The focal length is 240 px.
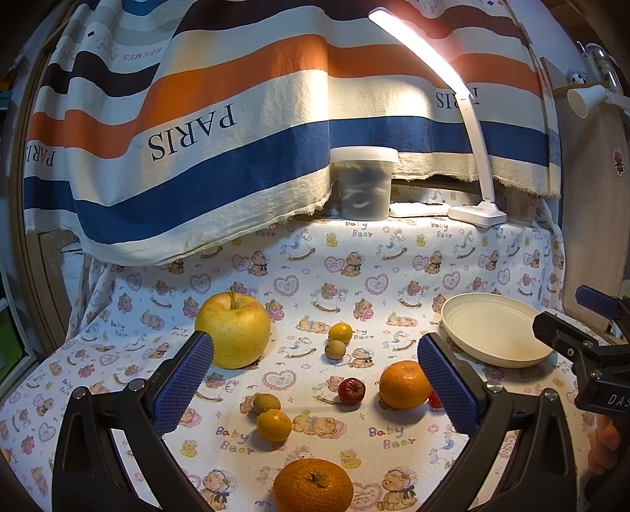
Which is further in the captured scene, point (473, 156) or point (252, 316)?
point (473, 156)

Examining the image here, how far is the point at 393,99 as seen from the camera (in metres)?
0.32

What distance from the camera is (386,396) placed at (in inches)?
7.23

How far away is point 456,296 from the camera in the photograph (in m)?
0.34

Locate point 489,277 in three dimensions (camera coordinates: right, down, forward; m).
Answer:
(0.316, 0.026, 0.350)

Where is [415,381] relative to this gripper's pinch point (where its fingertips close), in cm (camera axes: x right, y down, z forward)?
(8.6, 6.5, 4.3)

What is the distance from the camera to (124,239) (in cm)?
24.7

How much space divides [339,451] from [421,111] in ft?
1.51

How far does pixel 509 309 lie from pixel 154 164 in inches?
22.64

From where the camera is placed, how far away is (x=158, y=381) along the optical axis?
0.07 meters

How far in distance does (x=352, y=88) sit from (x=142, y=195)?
1.185 feet

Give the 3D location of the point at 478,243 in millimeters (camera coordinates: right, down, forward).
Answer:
(272, -32, 331)

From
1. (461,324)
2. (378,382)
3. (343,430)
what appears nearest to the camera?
(343,430)

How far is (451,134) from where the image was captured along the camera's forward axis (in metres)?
0.37

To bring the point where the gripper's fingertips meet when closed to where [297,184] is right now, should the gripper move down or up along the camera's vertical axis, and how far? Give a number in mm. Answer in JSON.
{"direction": "up", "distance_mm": 129}

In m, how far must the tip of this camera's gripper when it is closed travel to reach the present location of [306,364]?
0.15

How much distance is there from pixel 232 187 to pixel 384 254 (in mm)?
221

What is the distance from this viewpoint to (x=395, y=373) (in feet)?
0.61

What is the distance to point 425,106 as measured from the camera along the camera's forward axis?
31.4 cm

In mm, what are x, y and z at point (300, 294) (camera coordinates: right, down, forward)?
(-19, 44, 346)

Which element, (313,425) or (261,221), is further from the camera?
(261,221)

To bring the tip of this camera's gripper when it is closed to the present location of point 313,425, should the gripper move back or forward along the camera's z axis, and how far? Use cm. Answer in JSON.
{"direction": "forward", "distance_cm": 4.4}

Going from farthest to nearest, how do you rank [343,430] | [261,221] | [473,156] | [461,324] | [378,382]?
[473,156] → [461,324] → [261,221] → [378,382] → [343,430]

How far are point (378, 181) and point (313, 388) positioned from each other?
0.28m

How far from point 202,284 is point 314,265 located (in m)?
0.17

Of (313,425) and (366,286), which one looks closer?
(313,425)

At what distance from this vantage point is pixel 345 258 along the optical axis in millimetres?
331
